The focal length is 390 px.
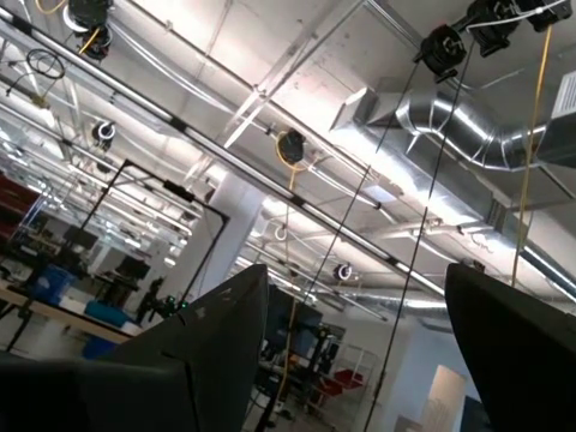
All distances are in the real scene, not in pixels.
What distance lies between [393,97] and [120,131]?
3231 mm

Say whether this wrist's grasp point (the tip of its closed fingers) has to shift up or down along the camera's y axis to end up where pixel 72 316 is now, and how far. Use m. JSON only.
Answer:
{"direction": "down", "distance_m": 0.492}

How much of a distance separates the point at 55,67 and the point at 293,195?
7.833ft

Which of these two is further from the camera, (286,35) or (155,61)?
(155,61)

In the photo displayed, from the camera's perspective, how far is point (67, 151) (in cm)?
511.8

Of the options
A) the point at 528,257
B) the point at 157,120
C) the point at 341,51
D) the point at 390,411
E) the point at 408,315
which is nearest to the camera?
the point at 341,51

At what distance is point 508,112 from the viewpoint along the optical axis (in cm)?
218.4

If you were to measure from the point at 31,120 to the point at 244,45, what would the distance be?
3252 millimetres

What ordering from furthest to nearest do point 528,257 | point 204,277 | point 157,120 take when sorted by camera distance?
1. point 204,277
2. point 157,120
3. point 528,257

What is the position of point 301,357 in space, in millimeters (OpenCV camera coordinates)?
(106, 1036, 2846)

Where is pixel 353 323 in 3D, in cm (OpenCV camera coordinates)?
(94.4, 153.9, 549.8)

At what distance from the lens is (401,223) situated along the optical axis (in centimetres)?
392.9

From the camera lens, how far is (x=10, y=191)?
12.465ft

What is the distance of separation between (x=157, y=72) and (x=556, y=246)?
3785 millimetres

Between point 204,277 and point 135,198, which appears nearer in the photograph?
point 204,277

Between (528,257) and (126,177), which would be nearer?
(528,257)

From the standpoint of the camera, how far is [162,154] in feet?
14.86

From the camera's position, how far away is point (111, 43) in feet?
11.74

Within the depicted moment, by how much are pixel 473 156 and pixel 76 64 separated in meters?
3.18

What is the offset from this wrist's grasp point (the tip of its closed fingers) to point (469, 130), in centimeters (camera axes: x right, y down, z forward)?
(100.0, -50.1, 199.1)

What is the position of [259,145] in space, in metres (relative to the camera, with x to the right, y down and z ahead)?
(-0.275, -0.708, 3.973)

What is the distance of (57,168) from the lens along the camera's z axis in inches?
208.65

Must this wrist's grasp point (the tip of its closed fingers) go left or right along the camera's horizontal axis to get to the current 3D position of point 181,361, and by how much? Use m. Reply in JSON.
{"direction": "left", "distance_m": 0.035}

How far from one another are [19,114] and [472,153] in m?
4.89

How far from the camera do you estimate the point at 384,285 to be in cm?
521.5

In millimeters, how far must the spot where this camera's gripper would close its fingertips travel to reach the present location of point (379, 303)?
5382

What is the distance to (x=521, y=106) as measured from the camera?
2111mm
